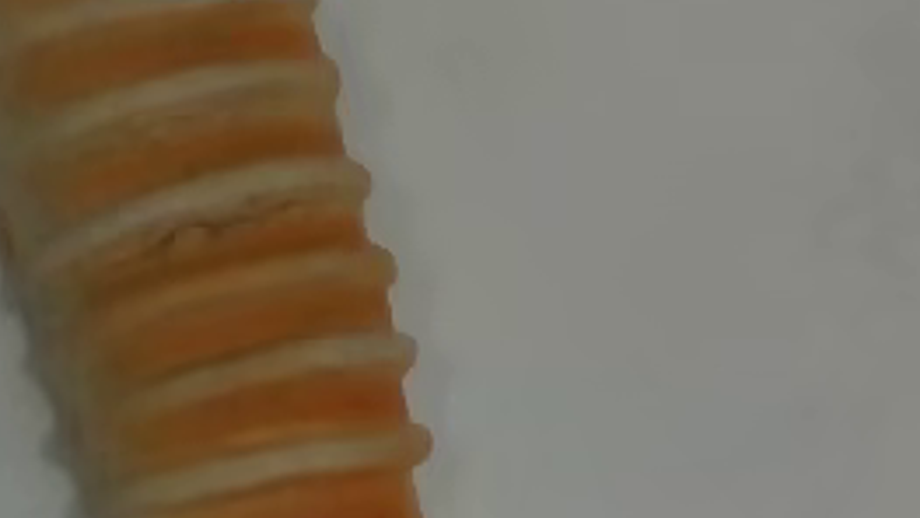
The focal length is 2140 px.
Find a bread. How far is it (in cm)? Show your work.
Position in the image: (176, 194)
Edge pixels: (11, 273), (360, 168)
Size in pixels = √((360 - 11)² + (273 - 168)²) = 364 px
Real size ≈ 5.8 cm
Distance from the camera = focal length · real size / size in pixels = 2140 · 5.8 / 364 = 34.1 cm
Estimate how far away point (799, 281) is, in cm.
38.8
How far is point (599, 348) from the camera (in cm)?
38.1
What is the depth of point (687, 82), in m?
0.393
